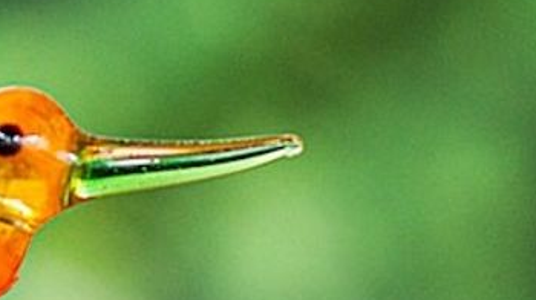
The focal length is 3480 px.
the hummingbird beak near (169, 164) len:
1.7 centimetres
depth reading for the hummingbird beak near (169, 164):
24.6 centimetres
